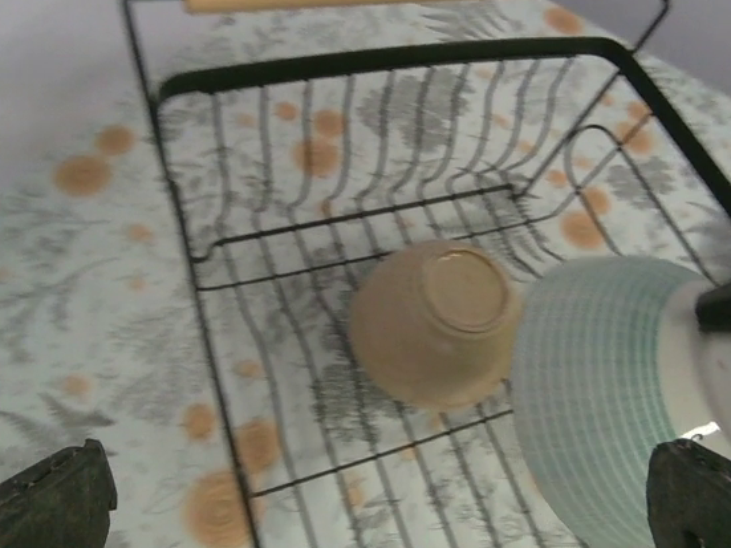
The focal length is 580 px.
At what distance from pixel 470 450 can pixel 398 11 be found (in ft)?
1.469

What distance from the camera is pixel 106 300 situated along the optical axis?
0.386 meters

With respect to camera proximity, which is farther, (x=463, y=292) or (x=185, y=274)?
(x=185, y=274)

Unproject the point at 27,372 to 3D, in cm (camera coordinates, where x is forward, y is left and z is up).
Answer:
(35.5, 21.0, -6.1)

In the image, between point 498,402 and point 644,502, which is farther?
point 498,402

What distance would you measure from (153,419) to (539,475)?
0.830 ft

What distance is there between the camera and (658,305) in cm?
18.4

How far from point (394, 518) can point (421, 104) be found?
358mm

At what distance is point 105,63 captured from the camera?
432 mm

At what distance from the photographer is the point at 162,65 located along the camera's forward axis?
1.631 feet

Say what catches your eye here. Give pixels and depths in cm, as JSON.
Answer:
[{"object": "pale mint bowl", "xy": [602, 389], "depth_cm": 17.9}, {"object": "tan-beige bowl", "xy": [437, 323], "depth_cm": 33.3}]

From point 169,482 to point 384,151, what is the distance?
0.308 metres

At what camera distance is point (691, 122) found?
0.604 metres

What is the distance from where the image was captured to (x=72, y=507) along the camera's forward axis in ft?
0.279

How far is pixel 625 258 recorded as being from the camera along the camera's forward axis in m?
0.209

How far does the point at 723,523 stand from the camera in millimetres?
74

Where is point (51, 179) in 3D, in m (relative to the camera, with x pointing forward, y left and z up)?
(0.422, 0.233, 0.070)

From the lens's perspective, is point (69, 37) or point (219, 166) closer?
point (69, 37)
